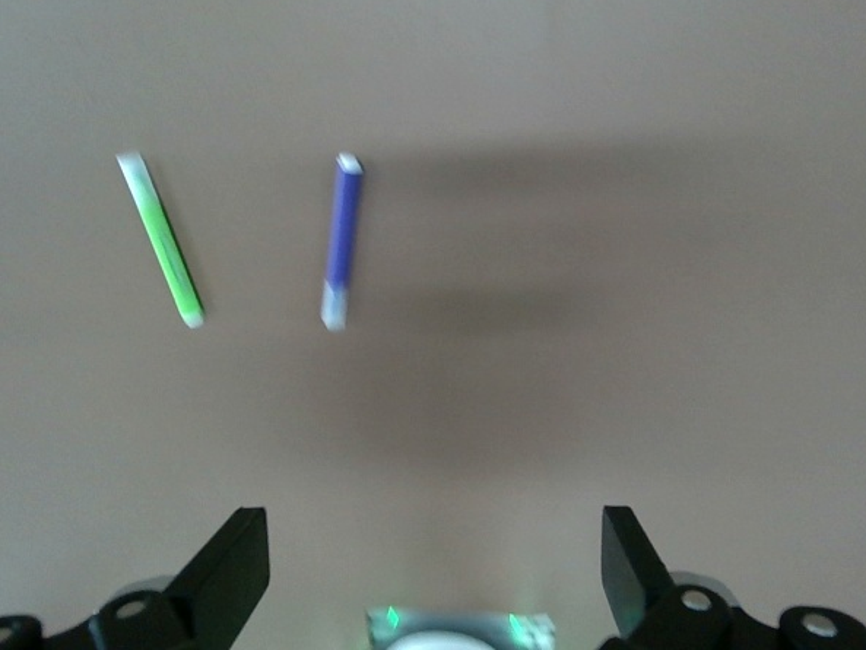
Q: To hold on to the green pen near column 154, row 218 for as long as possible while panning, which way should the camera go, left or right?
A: left
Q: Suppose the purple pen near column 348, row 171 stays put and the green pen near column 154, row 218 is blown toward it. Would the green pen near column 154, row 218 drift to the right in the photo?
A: yes
